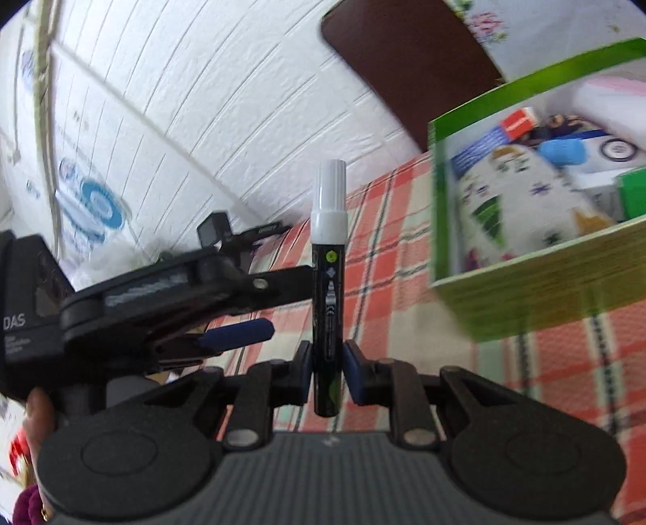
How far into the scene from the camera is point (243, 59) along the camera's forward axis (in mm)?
372

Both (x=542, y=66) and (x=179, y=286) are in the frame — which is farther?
(x=542, y=66)

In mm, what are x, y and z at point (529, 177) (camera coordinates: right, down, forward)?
(123, -63, 149)

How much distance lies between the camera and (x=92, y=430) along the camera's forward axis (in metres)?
0.046

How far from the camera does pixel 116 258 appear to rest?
2.267 feet

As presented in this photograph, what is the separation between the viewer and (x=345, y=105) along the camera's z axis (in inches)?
16.12

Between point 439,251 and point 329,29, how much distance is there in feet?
1.179

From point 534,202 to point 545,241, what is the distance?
0.097ft

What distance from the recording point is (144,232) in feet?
2.696

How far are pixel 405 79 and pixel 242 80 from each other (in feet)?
0.864

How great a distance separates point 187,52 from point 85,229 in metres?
0.945

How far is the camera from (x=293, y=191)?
1.865ft

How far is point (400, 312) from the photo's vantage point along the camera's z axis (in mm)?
253

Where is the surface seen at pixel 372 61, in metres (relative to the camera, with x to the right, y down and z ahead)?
(0.056, -0.297, 0.330)

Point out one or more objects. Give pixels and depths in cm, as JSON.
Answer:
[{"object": "white cap", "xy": [330, 208], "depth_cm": 11.0}]

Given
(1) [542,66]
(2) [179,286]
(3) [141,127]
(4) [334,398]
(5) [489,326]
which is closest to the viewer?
(2) [179,286]

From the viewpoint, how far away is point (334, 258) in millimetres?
113

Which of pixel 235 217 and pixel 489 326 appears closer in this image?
pixel 489 326
